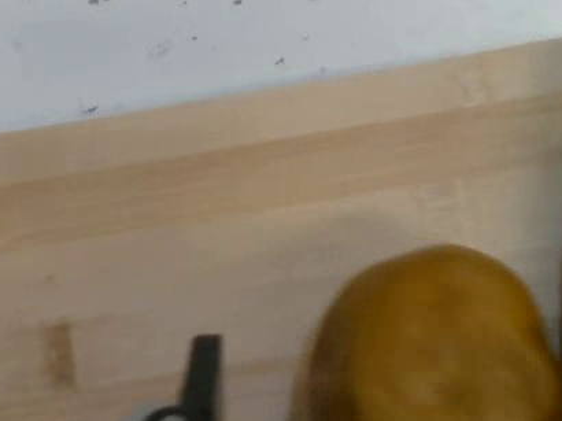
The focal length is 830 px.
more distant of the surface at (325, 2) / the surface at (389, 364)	the surface at (325, 2)
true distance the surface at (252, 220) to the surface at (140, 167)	4 cm
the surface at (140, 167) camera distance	28 cm
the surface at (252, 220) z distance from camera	27 cm
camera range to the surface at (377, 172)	27 cm
